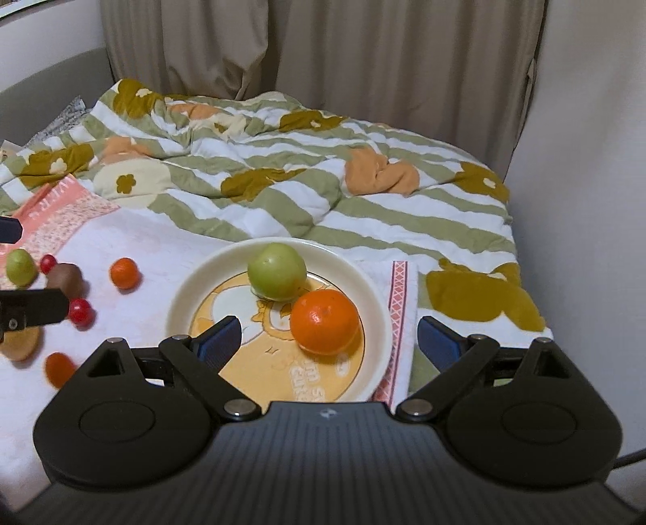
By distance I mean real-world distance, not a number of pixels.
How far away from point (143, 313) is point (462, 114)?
4.496ft

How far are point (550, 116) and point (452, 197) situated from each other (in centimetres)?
50.3

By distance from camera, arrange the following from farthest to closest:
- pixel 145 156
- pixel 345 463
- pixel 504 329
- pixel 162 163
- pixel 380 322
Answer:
pixel 145 156 → pixel 162 163 → pixel 504 329 → pixel 380 322 → pixel 345 463

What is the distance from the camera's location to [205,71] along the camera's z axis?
3.796 ft

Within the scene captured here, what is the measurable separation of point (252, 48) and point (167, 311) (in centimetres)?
119.7

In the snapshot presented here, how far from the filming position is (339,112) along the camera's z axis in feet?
4.28

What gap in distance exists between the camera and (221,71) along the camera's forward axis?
46.29 inches

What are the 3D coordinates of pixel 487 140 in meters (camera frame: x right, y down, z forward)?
(0.732, -0.492, 1.169)

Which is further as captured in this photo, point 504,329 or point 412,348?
point 504,329

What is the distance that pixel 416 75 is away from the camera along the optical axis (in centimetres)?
108.0

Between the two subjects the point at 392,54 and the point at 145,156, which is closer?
the point at 145,156

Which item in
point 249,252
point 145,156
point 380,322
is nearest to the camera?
point 380,322

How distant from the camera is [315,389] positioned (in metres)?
0.23

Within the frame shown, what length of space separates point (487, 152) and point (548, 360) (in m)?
1.41

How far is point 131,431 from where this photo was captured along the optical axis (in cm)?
4.1

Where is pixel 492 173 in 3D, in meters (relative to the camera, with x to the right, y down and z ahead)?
(0.602, -0.272, 0.954)

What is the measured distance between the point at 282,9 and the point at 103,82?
110.8cm

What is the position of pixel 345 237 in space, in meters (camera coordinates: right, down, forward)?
(0.040, -0.024, 0.665)

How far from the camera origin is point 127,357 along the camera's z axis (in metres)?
0.07

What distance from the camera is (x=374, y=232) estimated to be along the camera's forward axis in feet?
2.25

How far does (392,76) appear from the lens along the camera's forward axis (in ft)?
3.62

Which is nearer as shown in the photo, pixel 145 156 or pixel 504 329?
pixel 504 329

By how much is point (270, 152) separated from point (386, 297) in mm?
699
